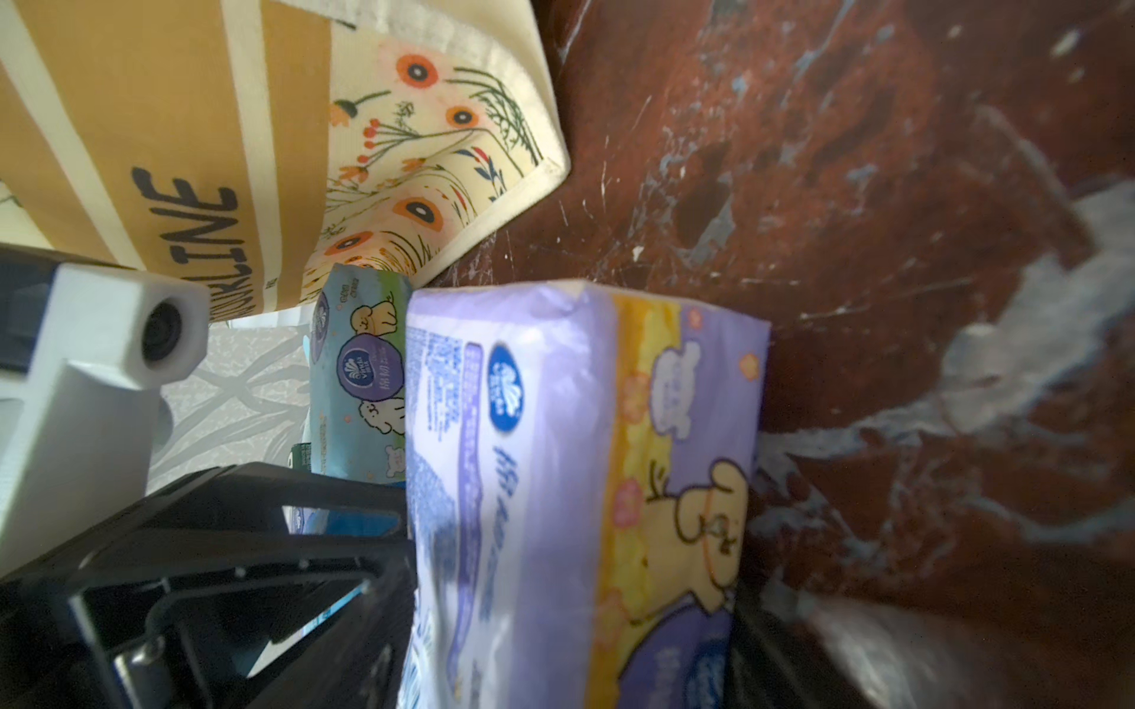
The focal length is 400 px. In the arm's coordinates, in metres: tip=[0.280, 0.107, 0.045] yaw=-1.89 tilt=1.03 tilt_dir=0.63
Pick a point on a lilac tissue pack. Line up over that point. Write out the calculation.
Lilac tissue pack: pixel (552, 430)
Spot straight below the gripper: (556, 584)
Gap right in the image ≈ 0.027 m
Gap up in the image ≈ 0.037 m
Image right, in the arm's axes = (cos(yaw), sin(yaw)) = (cos(-1.89), sin(-1.89)) = (-0.314, -0.949)
Image up, in the arm's axes = (-sin(yaw), cos(yaw)) = (0.949, -0.314)
Move = gap right · image right + gap up · image up = 0.027 · (-0.314, -0.949) + 0.037 · (0.949, -0.314) = (0.027, -0.037) m
Target = tip + move = (0.280, 0.107) + (0.027, -0.037) = (0.307, 0.070) m
Length of the move = √(0.027² + (-0.037)²) = 0.046 m
Lined up to begin with (within 0.02 m)? 0.046 ≥ 0.02, so no
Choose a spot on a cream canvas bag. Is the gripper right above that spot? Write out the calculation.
Cream canvas bag: pixel (185, 123)
Spot straight below the gripper: (556, 584)
Gap right in the image ≈ -0.097 m
Gap up in the image ≈ 0.124 m
Image right, in the arm's axes = (cos(yaw), sin(yaw)) = (cos(-1.89), sin(-1.89)) = (-0.314, -0.949)
Image up, in the arm's axes = (-sin(yaw), cos(yaw)) = (0.949, -0.314)
Move = gap right · image right + gap up · image up = -0.097 · (-0.314, -0.949) + 0.124 · (0.949, -0.314) = (0.148, 0.053) m
Target = tip + move = (0.280, 0.107) + (0.148, 0.053) = (0.428, 0.160) m
Length of the move = √(0.148² + 0.053²) = 0.157 m
Lined up (within 0.02 m)? 0.157 ≥ 0.02, so no
